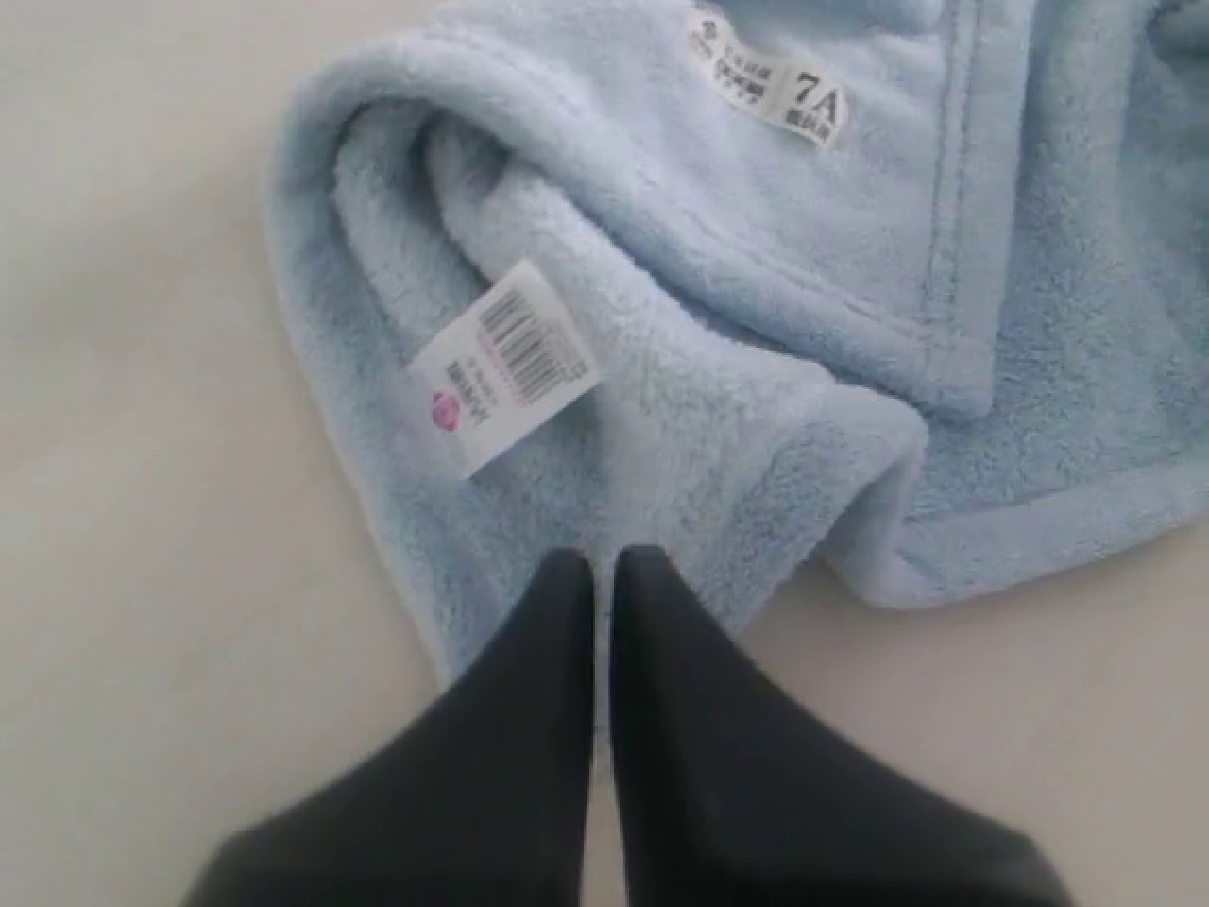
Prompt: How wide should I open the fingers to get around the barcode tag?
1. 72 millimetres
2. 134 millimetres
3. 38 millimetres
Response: 3

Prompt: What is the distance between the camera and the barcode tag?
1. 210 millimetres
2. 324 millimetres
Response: 1

